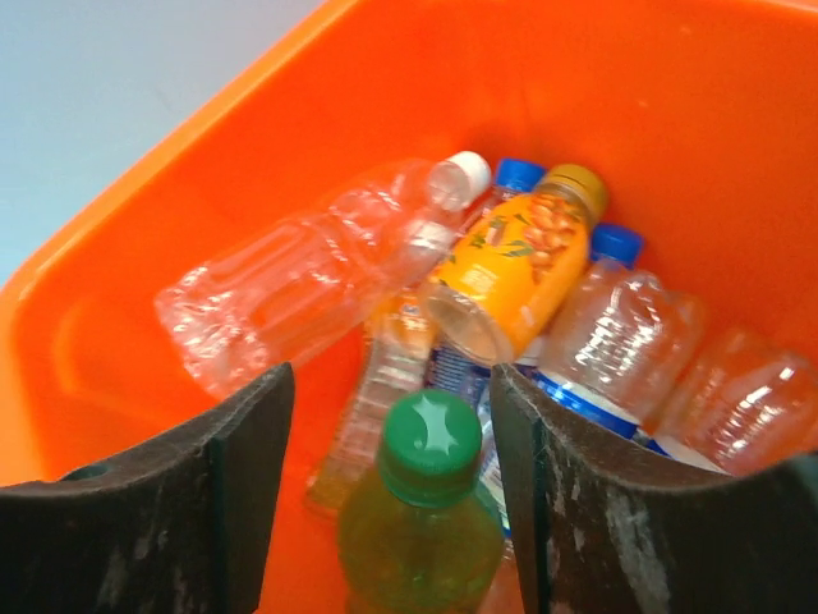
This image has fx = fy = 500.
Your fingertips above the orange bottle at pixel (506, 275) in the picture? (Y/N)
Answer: N.
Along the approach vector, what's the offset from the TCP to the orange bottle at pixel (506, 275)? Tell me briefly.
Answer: Still 8.5 centimetres.
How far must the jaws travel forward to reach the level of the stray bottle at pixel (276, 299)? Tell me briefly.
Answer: Around 8.0 centimetres forward.
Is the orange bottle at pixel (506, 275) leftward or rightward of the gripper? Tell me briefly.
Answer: It's right for the orange bottle at pixel (506, 275).
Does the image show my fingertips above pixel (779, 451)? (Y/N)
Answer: Y.
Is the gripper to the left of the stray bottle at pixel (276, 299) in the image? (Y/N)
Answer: N.
